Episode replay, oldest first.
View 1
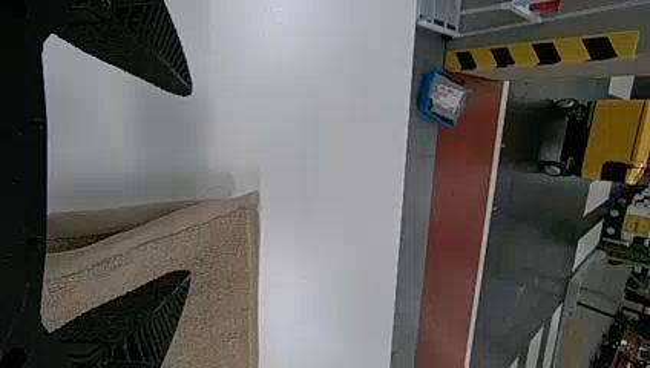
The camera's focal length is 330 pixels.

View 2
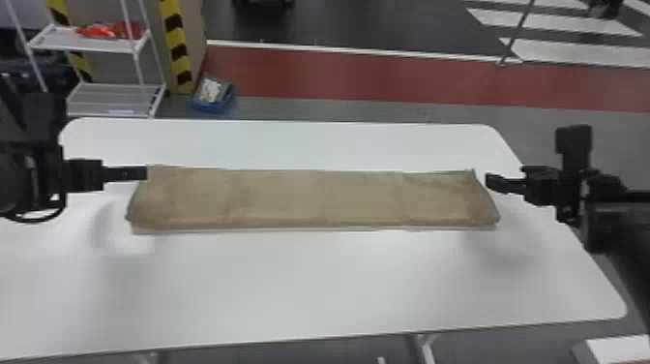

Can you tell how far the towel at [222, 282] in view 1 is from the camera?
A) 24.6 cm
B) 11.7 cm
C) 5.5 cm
A) 24.6 cm
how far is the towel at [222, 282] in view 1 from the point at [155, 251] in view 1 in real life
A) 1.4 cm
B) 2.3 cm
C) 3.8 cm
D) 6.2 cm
D) 6.2 cm
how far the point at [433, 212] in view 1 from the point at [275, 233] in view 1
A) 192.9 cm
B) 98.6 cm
A) 192.9 cm
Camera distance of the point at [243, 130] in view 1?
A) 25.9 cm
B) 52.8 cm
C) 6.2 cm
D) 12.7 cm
A) 25.9 cm
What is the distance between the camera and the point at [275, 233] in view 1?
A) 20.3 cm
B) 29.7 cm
B) 29.7 cm
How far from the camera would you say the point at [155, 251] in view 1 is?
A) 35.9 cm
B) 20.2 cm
B) 20.2 cm
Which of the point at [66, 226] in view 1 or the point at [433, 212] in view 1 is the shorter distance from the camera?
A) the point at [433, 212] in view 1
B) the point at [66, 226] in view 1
B) the point at [66, 226] in view 1
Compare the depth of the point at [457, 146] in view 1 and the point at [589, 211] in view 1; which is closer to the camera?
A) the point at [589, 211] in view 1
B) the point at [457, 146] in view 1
B) the point at [457, 146] in view 1
